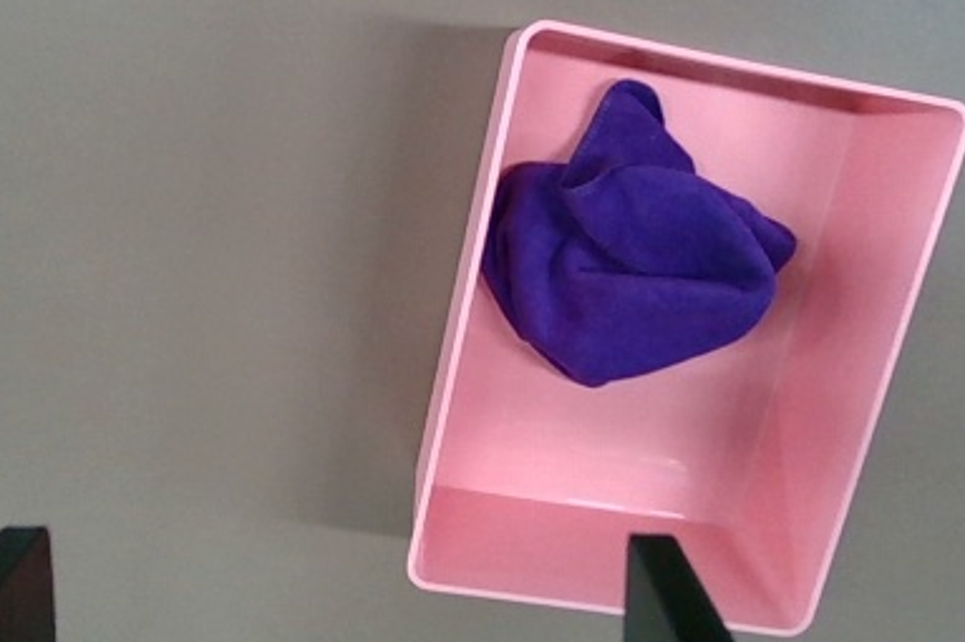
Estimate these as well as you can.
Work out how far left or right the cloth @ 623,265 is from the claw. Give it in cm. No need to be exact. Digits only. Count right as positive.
+14
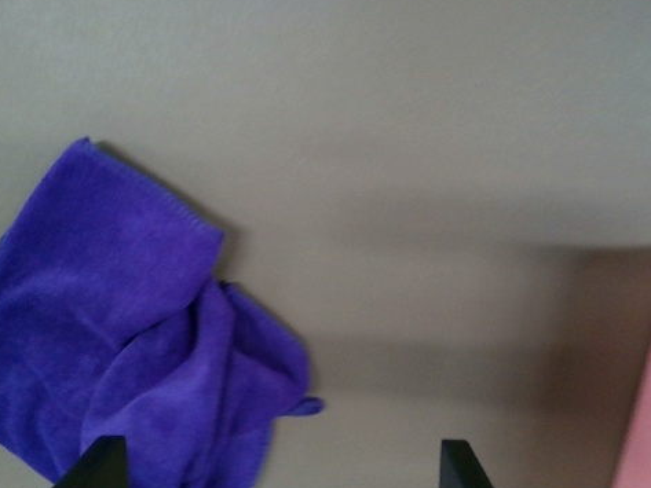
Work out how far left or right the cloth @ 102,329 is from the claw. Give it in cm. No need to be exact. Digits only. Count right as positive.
-11
